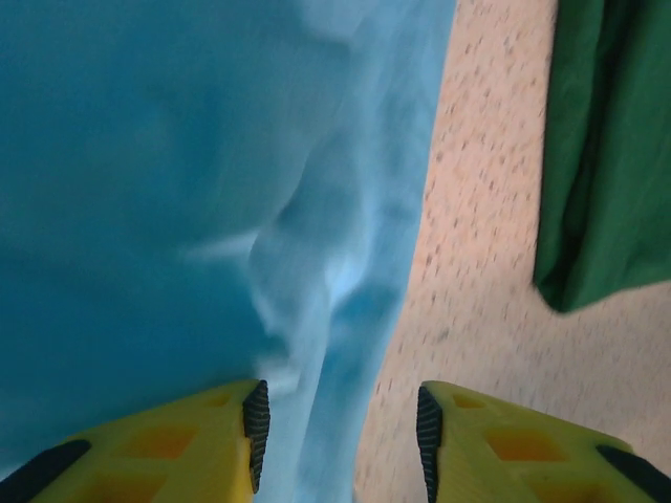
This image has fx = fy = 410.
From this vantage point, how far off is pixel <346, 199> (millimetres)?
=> 135 millimetres
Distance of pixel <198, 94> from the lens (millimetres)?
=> 107 millimetres
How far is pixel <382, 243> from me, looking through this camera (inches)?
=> 6 inches
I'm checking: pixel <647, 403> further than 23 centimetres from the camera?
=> Yep
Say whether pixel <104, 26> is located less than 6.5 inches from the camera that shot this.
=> Yep
